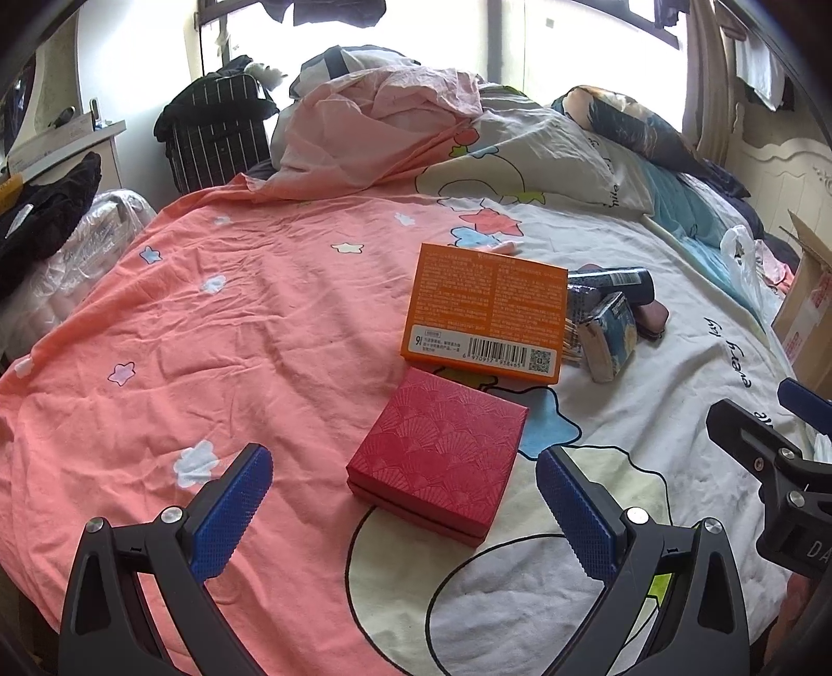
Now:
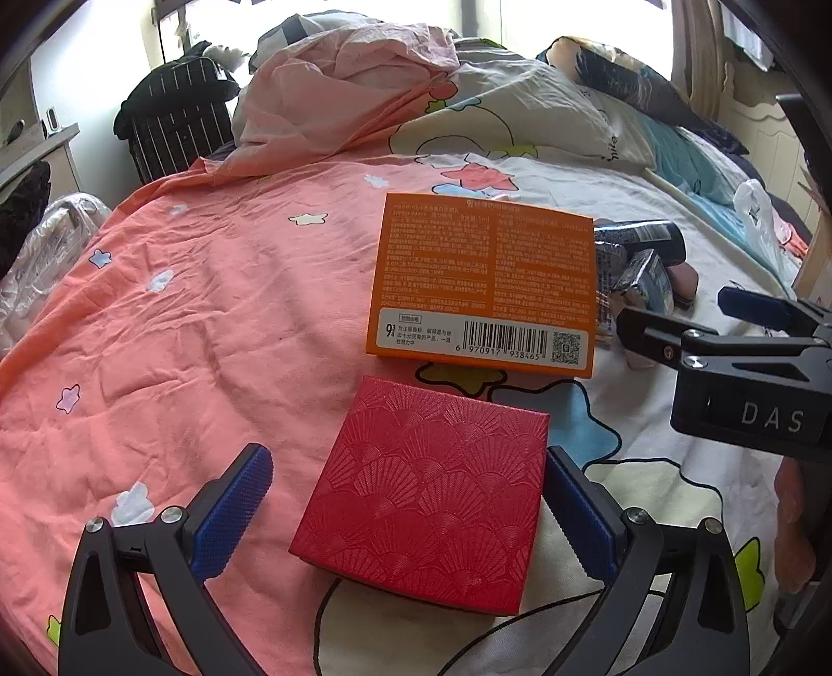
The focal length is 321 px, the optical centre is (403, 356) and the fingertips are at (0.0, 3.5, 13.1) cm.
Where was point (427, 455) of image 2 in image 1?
[445, 418]
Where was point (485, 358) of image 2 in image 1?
[482, 364]
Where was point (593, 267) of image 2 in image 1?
[564, 305]
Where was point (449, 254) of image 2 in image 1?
[462, 290]
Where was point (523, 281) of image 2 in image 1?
[512, 313]
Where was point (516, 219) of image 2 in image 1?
[511, 269]
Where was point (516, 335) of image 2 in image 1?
[505, 350]
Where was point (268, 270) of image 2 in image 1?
[317, 288]
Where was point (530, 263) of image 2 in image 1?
[518, 300]
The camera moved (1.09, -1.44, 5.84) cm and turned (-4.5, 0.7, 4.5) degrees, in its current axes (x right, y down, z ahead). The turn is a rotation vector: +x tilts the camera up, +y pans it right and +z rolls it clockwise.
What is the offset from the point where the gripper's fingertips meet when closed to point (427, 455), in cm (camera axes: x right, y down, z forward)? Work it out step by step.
Same point in image 1: (445, 418)
Lens distortion: small
With the camera's turn undone = (445, 418) rotated by (4.5, -0.7, -4.5) degrees = (444, 389)
Shift in y = 389 - 455 = -66 px
Pixels from centre = 389 - 356 = 33 px
Depth = (focal length · move down - pixels from centre · move ahead) / shift = (321 · (-1.44) - 33 · 5.84) / (-66) = (-462.24 - 192.72) / (-66) = -654.96 / (-66) = 9.9 cm
Right of the camera = (x - centre x) · depth / focal length = (427 - 403) · 9.9 / 321 = 0.7 cm
Down from the camera = (y - centre y) · depth / focal length = (455 - 356) · 9.9 / 321 = 3.1 cm
From the fingertips = (right, down, depth) - fingertips = (0.7, 3.1, 9.9) - (0.0, 3.5, 13.1) = (0.7, -0.4, -3.2) cm
Would closing now pinch that exact spot? maybe
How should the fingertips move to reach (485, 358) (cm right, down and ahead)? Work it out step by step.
Same point in image 1: (482, 364)
Lens distortion: small
With the camera's turn undone = (482, 364) rotated by (4.5, -0.7, -4.5) degrees = (477, 333)
Shift in y = 333 - 358 = -25 px
Pixels from centre = 333 - 356 = -23 px
Depth = (focal length · move down - pixels from centre · move ahead) / shift = (321 · (-1.44) - (-23) · 5.84) / (-25) = (-462.24 - (-134.32)) / (-25) = -327.92 / (-25) = 13.1 cm
Right of the camera = (x - centre x) · depth / focal length = (485 - 403) · 13.1 / 321 = 3.3 cm
Down from the camera = (y - centre y) · depth / focal length = (358 - 356) · 13.1 / 321 = 0.1 cm
From the fingertips = (right, down, depth) - fingertips = (3.3, 0.1, 13.1) - (0.0, 3.5, 13.1) = (3.3, -3.4, 0.0) cm
Would closing now pinch that exact spot? no
